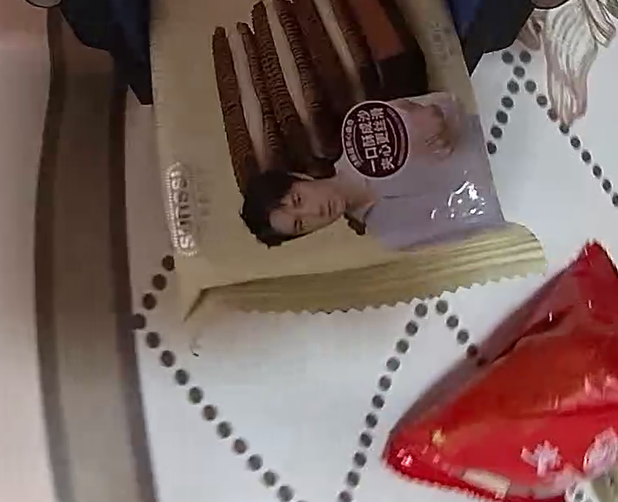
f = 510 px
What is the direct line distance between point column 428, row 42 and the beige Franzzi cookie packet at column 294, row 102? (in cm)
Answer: 2.7 centimetres
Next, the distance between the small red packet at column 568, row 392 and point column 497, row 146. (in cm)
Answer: 5.9 centimetres
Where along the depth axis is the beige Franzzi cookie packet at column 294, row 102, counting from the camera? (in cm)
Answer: 8.8 centimetres
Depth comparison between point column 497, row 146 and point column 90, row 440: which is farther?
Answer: point column 497, row 146
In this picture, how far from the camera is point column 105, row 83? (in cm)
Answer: 9.7 centimetres
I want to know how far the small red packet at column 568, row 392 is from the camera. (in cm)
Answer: 9.3 centimetres
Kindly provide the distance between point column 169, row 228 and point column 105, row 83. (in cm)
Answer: 3.7 centimetres
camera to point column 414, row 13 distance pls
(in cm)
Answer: 8.7 centimetres
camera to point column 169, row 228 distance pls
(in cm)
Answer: 8.8 centimetres
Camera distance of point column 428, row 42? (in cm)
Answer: 8.7 centimetres
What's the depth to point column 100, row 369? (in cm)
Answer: 8.7 centimetres
